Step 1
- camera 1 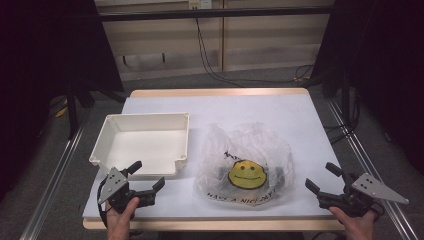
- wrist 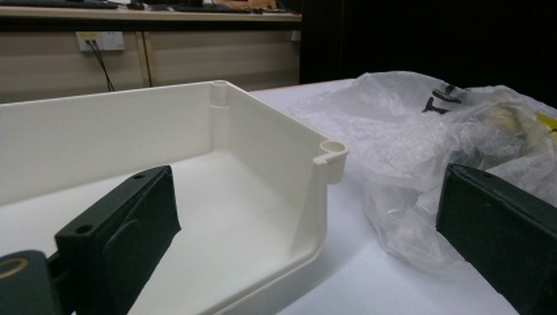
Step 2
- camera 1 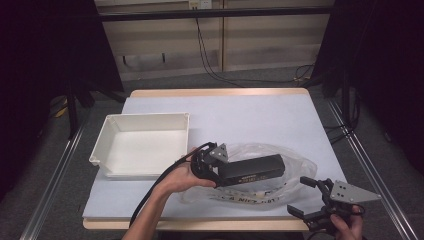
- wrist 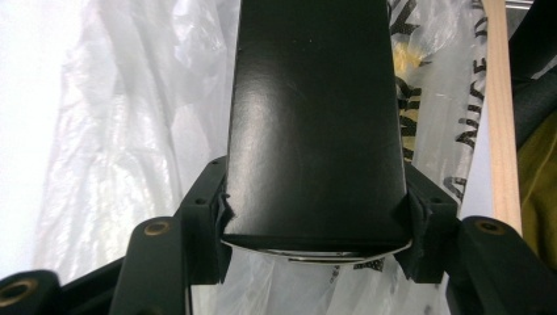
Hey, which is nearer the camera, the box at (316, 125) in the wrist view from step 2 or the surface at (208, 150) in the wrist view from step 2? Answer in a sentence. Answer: I'd say the box at (316, 125) in the wrist view from step 2.
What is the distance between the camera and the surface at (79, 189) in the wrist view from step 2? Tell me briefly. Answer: 6.3 inches.
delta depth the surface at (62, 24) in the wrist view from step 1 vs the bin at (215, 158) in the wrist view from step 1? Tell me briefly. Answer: 21.5 inches, approximately.
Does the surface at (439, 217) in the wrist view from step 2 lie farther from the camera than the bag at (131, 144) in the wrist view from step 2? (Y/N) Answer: N
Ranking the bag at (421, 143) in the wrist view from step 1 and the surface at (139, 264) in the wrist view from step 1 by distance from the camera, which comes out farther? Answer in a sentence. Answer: The bag at (421, 143) in the wrist view from step 1 is deeper.
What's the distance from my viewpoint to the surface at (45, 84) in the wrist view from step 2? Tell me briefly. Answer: Depth: 7.1 inches.
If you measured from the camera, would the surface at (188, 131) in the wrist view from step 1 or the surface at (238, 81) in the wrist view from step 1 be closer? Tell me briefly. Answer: the surface at (188, 131) in the wrist view from step 1
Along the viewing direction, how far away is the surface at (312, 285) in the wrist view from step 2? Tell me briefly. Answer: Roughly 5.6 inches from the viewpoint.
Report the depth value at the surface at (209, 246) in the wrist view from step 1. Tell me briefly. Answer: Roughly 8.4 inches.
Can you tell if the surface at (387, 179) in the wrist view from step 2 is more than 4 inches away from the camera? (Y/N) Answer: N
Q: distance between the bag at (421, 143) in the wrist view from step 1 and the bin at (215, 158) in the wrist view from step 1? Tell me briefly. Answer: Roughly 8.2 inches.
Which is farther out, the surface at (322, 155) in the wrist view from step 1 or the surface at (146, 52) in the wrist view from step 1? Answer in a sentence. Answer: The surface at (146, 52) in the wrist view from step 1 is farther.
